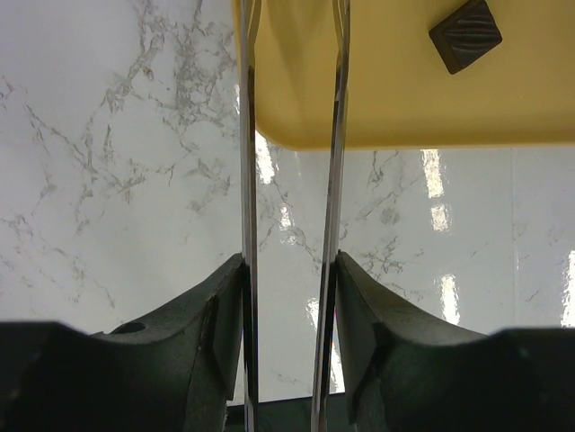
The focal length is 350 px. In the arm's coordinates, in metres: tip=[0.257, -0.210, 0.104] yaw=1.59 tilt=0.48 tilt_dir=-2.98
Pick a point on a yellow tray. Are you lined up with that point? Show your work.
Yellow tray: pixel (512, 98)
Going straight down, the gripper lands at: (300, 189)
Offset right in the image ≈ 0.121 m
Offset up in the image ≈ 0.060 m
Image right, in the arm's axes = (cos(yaw), sin(yaw)) = (cos(1.59), sin(1.59)) = (-0.019, 1.000)
Image up, in the arm's axes = (-sin(yaw), cos(yaw)) = (-1.000, -0.019)
Move = offset right × image right + offset up × image up = 0.121 × (-0.019, 1.000) + 0.060 × (-1.000, -0.019) = (-0.062, 0.120) m
Goal = tip + move = (0.257, -0.210) + (-0.062, 0.120) = (0.195, -0.090) m
Length of the move = √((-0.062)² + 0.120²) = 0.135 m
Lined up (within 0.02 m)? 0.135 ≥ 0.02, so no
